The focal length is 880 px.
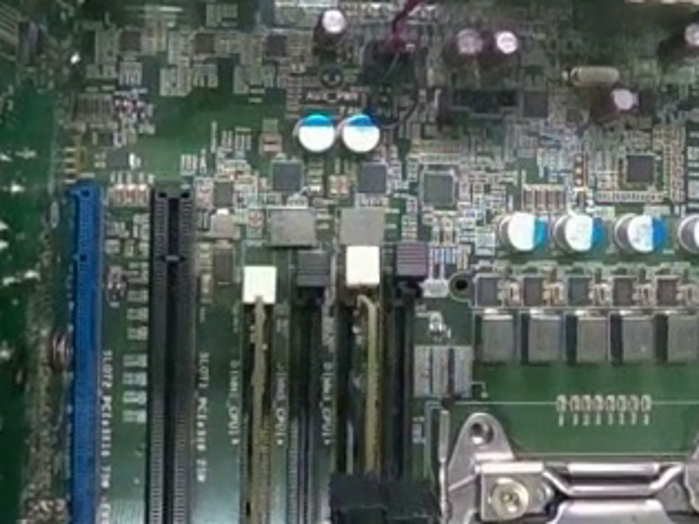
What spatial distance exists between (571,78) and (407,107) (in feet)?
0.124

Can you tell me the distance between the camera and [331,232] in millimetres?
192

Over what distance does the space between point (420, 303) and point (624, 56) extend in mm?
73

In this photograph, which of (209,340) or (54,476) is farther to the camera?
(209,340)

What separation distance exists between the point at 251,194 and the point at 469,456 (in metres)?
0.074

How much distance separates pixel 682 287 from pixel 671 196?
0.021m

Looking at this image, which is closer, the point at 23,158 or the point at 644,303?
the point at 23,158

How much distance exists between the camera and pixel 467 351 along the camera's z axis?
0.649 ft

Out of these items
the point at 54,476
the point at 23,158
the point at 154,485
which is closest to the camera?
the point at 23,158

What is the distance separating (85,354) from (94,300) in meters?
0.011

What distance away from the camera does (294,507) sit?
0.636 feet

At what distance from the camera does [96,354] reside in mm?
189

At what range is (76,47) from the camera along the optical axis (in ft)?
0.578

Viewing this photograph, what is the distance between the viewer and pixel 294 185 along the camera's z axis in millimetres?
191

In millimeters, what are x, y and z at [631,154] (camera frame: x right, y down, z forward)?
(64, -24, 199)

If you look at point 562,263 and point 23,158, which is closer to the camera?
point 23,158

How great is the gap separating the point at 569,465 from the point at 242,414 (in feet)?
0.235

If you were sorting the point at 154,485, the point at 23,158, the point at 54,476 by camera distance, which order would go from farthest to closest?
the point at 154,485, the point at 54,476, the point at 23,158

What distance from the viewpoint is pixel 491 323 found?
193 millimetres

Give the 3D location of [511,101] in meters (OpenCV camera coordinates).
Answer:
(0.036, -0.036, 0.195)

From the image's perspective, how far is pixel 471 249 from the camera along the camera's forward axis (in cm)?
19.7

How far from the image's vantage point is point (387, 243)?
19.3cm

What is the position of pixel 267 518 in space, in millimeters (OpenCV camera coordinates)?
(-18, 55, 194)
